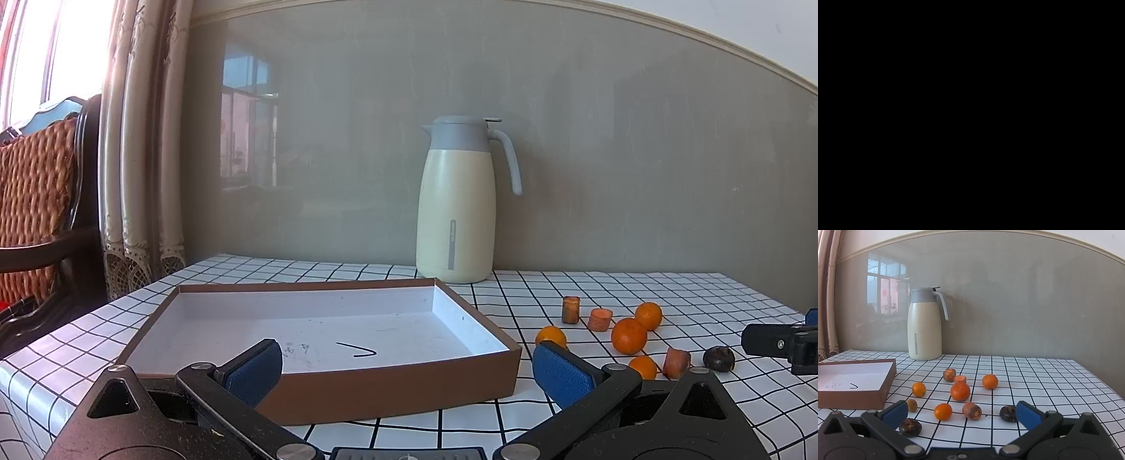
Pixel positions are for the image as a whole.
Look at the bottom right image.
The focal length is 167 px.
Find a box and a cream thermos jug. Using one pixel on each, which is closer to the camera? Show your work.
Box: pixel (886, 391), depth ≈ 36.1 cm
Cream thermos jug: pixel (924, 324), depth ≈ 57.5 cm
Compare the depths: 36.1 < 57.5
Closer to the camera: box
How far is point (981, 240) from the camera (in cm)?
55.0
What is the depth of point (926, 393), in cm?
38.7
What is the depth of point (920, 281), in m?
0.640
